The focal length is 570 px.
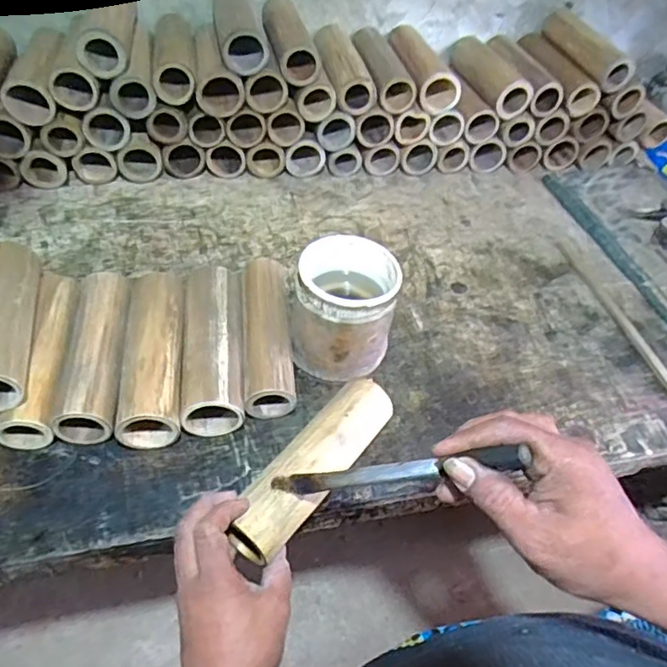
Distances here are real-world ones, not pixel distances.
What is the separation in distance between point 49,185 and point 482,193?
611 mm

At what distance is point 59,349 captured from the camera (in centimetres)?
54.2

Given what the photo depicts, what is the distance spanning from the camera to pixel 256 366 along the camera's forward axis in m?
0.542

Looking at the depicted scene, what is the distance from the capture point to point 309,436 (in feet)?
1.591

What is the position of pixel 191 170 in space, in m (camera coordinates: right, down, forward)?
(-0.200, -0.230, 0.801)

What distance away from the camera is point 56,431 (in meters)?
0.504

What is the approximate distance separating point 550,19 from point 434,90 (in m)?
0.301

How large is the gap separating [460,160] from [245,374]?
21.58 inches

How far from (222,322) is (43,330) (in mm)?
169

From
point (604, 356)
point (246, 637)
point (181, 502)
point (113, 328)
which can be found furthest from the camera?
point (604, 356)

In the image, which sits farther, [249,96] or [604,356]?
[249,96]

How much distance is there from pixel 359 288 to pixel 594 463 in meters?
0.313

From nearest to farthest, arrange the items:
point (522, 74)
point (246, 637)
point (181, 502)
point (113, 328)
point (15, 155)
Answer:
1. point (246, 637)
2. point (181, 502)
3. point (113, 328)
4. point (15, 155)
5. point (522, 74)

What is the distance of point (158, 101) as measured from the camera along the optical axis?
28.17 inches

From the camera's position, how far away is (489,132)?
0.851m

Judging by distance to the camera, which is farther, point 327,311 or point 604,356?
point 604,356

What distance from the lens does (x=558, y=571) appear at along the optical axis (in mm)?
308

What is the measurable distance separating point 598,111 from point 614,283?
0.995 feet

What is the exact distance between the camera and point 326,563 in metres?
0.981

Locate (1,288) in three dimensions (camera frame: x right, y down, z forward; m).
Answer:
(-0.302, -0.041, 0.518)

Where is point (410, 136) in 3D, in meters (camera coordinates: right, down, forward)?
(0.111, -0.284, 0.822)

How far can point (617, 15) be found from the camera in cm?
93.9
